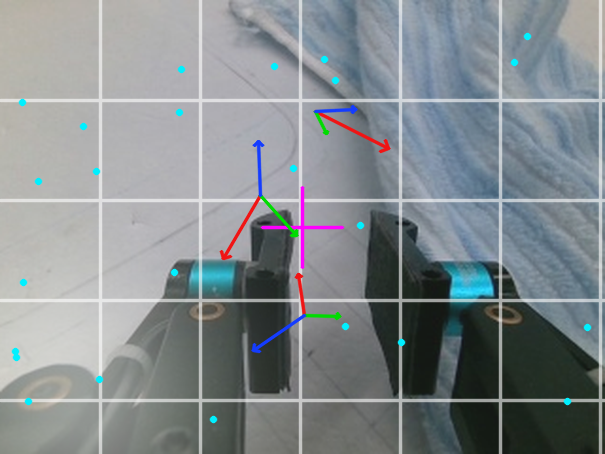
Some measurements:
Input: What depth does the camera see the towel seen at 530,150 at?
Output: About 14.3 cm.
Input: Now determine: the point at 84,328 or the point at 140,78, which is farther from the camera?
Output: The point at 140,78.
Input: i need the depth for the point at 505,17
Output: About 17.3 cm.
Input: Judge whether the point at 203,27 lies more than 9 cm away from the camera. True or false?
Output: True.
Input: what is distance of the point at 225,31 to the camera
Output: About 21.0 cm.
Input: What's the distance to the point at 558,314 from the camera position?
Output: About 11.2 cm.
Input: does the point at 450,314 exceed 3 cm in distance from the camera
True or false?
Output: True.
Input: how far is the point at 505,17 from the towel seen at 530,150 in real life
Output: About 6.9 cm.
